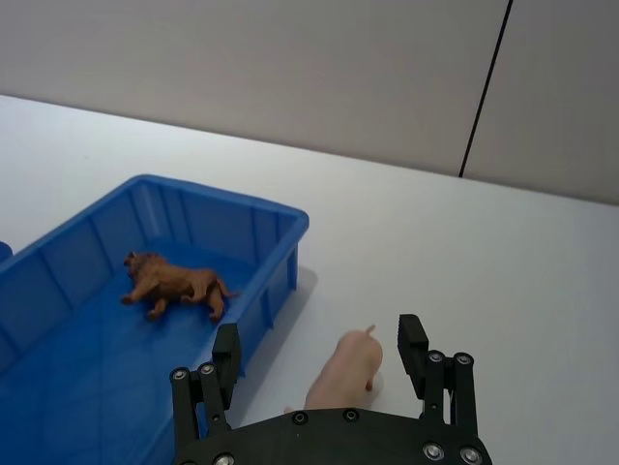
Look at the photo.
How far off is the pig at (347, 372) from the spot at (38, 269)?
approximately 23.5 centimetres
How far off is the spot at (313, 38) from the spot at (580, 210)?
approximately 38.9 centimetres
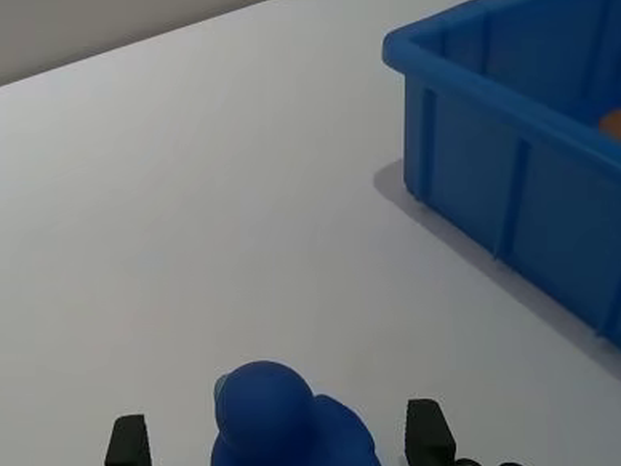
How far off is the duck at (293, 458) from the spot at (618, 156)?
approximately 11.8 centimetres
How far off is the spot at (260, 184) from the spot at (164, 343)?
approximately 10.0 centimetres
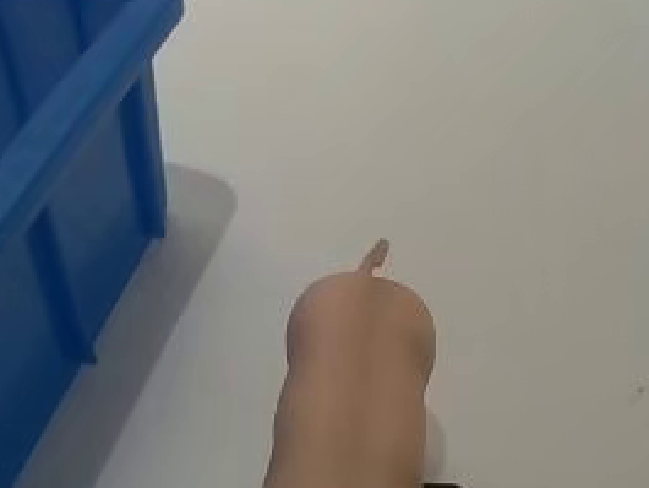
How far off is the spot at (72, 128) from the pig at (351, 400)?
approximately 7.7 centimetres
How far off is the spot at (552, 266) from the spot at (618, 67)?
approximately 10.5 centimetres
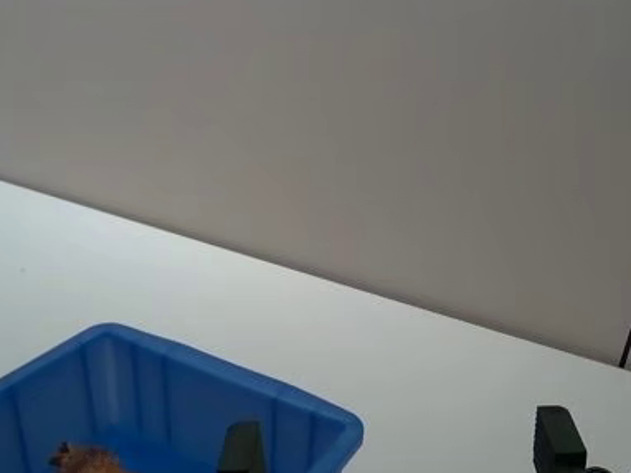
How far off is the box at (185, 399) from the spot at (12, 5)?
approximately 50.5 centimetres
How far off is the spot at (126, 81) from the spot at (436, 386)?
approximately 41.9 centimetres
